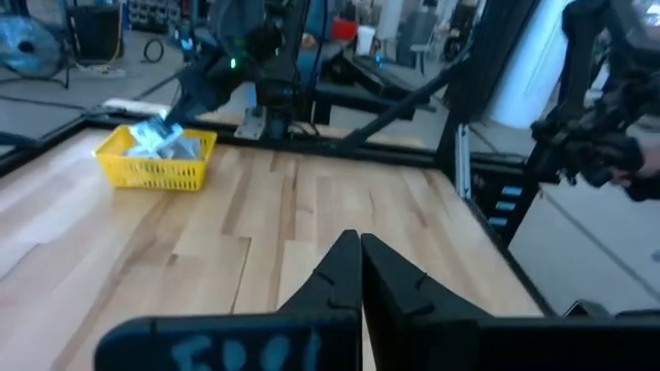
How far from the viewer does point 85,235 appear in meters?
0.40

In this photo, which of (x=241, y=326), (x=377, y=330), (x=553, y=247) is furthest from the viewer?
(x=553, y=247)

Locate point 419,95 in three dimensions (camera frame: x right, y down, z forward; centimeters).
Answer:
(17.8, -19.2, 68.8)

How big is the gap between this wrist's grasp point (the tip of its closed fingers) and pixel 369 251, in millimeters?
21

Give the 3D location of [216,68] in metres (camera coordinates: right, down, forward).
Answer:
(-0.158, -0.162, 0.449)

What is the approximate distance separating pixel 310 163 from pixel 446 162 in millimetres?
290

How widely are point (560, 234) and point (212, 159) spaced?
2.17 m

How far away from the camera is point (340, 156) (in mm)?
698

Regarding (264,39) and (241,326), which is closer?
(241,326)

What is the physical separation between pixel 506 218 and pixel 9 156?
94.2 cm

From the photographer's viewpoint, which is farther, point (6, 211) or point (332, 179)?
point (332, 179)

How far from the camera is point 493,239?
52.8 cm

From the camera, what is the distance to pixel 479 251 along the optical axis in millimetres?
492

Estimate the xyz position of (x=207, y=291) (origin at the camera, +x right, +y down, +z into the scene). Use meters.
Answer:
(-0.134, 0.110, 0.355)

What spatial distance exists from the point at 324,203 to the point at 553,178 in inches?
20.70

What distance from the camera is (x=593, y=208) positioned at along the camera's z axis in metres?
2.39

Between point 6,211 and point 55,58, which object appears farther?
point 55,58

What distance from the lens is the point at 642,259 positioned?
75.82 inches

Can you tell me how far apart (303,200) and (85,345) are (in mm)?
325

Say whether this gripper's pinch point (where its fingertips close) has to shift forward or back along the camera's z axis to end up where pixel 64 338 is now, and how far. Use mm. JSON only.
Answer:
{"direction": "forward", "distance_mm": 178}

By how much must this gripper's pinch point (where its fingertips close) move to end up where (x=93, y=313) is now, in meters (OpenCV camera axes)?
(-0.236, 0.100, 0.202)

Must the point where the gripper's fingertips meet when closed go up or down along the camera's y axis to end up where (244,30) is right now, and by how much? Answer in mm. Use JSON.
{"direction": "up", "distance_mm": 214}

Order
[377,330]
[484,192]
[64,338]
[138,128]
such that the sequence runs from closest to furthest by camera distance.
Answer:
[377,330] → [64,338] → [138,128] → [484,192]

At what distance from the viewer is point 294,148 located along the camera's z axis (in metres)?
0.69

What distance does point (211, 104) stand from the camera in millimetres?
435

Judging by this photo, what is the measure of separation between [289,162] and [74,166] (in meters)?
0.35

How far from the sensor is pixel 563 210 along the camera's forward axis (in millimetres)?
2307
